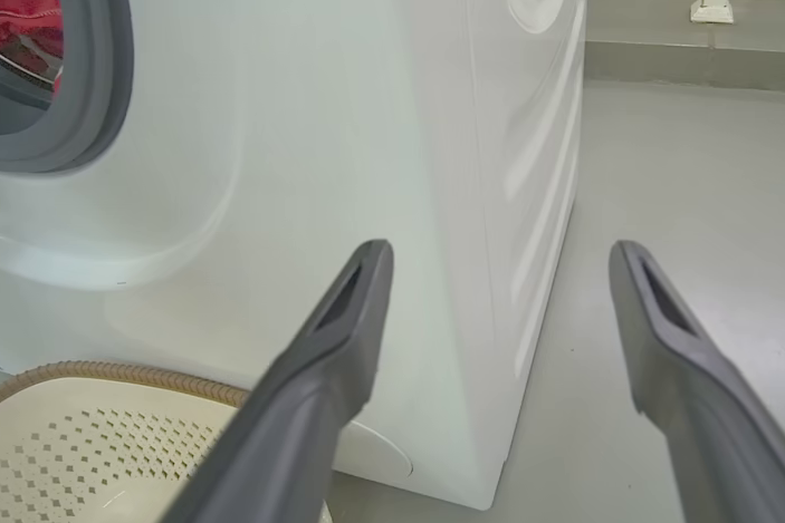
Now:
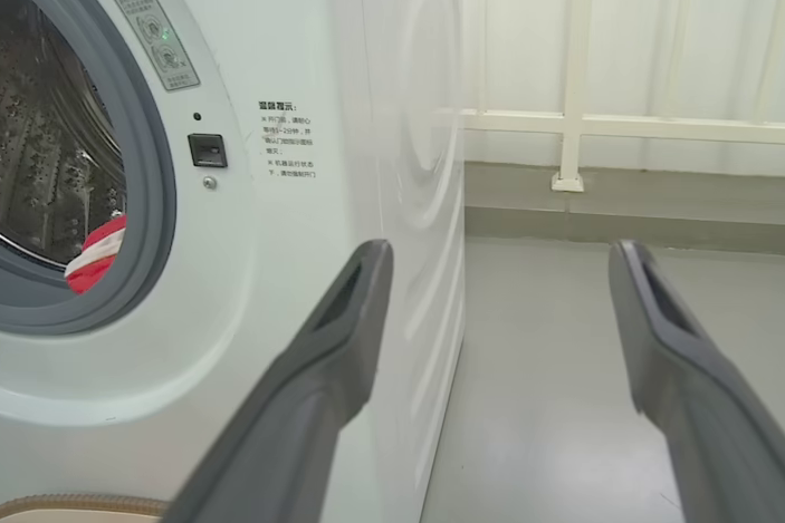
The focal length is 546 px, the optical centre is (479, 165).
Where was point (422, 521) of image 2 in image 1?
[525, 408]
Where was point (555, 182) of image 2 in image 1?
[696, 10]
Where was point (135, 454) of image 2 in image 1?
[160, 326]
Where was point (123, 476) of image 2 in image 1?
[156, 348]
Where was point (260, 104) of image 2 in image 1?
out of view
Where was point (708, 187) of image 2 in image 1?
out of view
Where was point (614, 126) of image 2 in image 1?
out of view
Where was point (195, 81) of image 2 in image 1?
out of view
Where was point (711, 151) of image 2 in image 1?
out of view
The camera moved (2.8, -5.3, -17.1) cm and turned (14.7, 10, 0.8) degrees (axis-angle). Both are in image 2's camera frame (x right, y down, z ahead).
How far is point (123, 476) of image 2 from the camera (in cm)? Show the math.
Match in image 1: (156, 348)
Lens distortion: too large to triangulate
Depth ≈ 45.1 cm
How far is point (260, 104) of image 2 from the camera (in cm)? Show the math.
Match in image 1: out of view, so can't triangulate
Depth ≈ 30.4 cm
